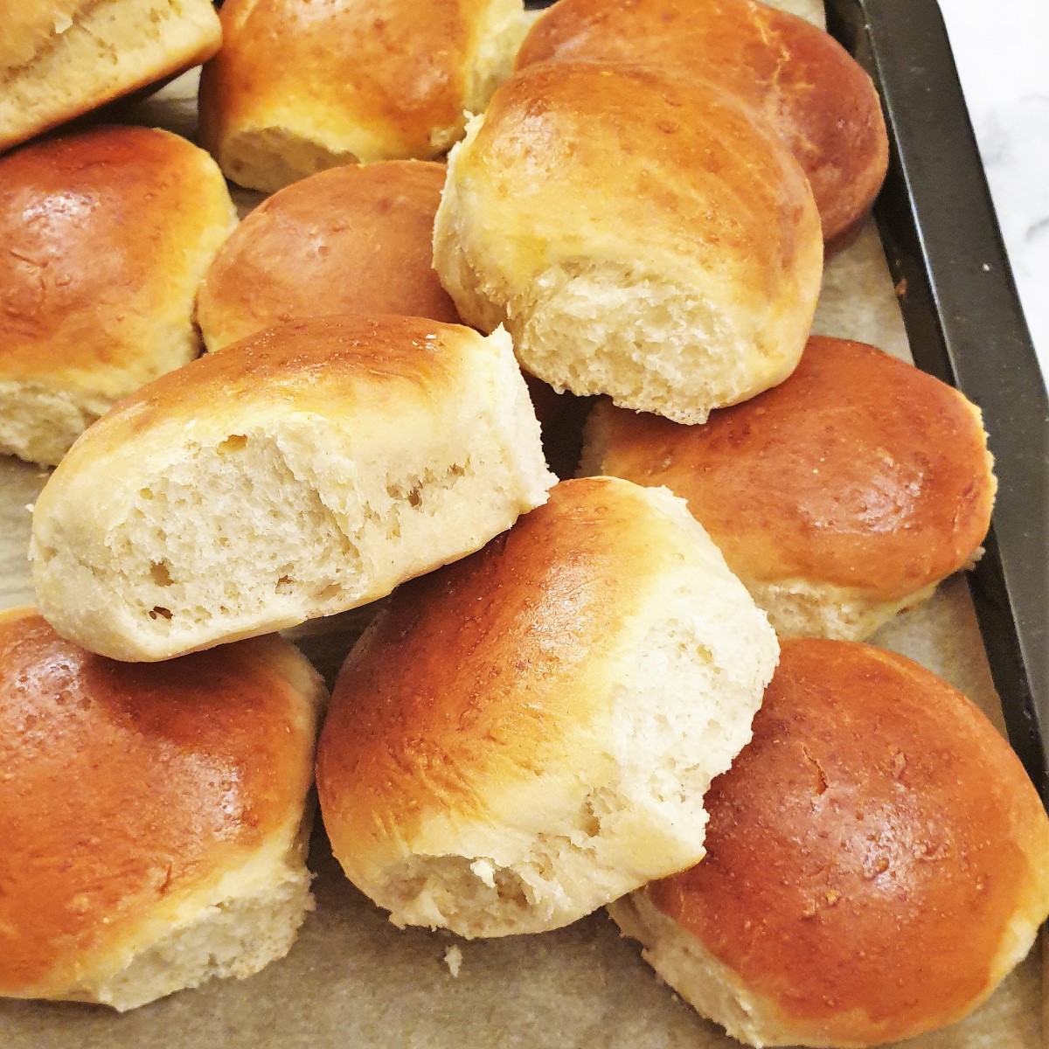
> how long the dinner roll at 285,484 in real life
about 3.5 inches
